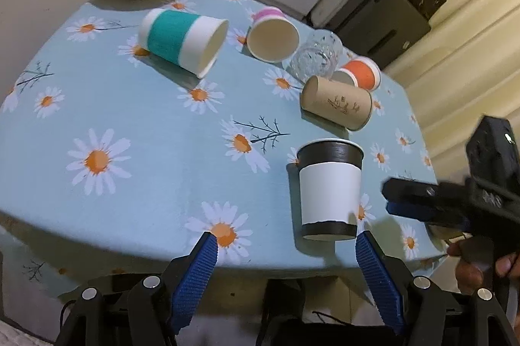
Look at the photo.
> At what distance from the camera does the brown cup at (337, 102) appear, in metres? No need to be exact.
Roughly 0.30 m.
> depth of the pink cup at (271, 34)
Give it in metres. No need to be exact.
It's about 0.29 m away.
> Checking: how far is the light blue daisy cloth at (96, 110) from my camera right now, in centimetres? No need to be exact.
Maybe 17 cm.
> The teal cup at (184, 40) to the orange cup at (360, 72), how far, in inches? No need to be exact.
roughly 11 in
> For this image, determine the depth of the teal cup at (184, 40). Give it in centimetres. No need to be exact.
It's 20 cm away.
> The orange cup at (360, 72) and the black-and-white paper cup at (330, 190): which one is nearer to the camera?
The black-and-white paper cup.
